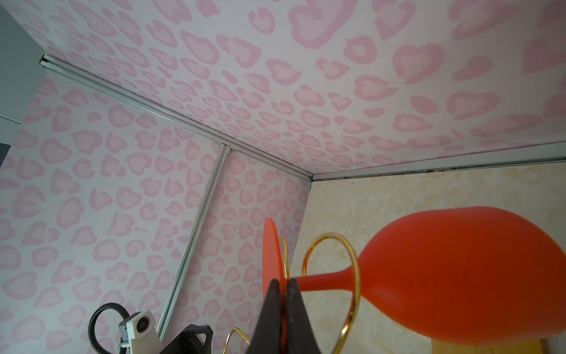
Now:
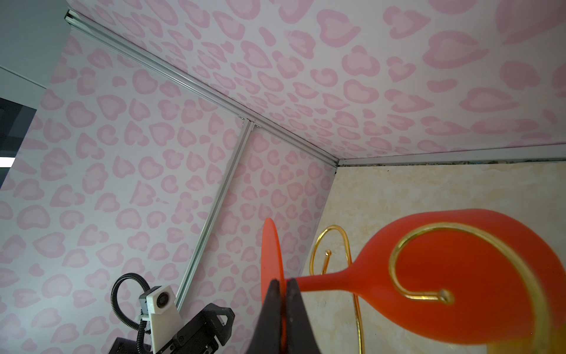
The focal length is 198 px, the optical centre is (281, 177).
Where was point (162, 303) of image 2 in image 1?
[142, 328]
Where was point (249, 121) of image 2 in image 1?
[225, 145]
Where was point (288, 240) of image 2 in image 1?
hidden
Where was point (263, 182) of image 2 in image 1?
[242, 202]
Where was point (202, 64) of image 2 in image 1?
[176, 97]
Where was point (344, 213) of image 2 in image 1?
[319, 225]
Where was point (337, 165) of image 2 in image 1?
[312, 179]
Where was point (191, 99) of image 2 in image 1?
[167, 128]
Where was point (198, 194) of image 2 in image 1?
[177, 219]
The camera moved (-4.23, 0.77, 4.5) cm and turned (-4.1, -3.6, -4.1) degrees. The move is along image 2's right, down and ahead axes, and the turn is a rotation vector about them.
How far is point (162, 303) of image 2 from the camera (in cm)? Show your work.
Match in image 1: (142, 328)
Lens distortion: small, but non-square pixels can throw off triangulation
Depth by eye: about 32.2 cm
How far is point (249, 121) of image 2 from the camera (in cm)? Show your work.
Match in image 1: (225, 145)
Lens distortion: small
Corrected for the turn = (225, 145) rotated by (4.1, 3.6, 4.1) degrees = (240, 127)
Parallax in x = 240 - 249 = -9 px, too small to triangulate
Depth by eye: about 72.9 cm
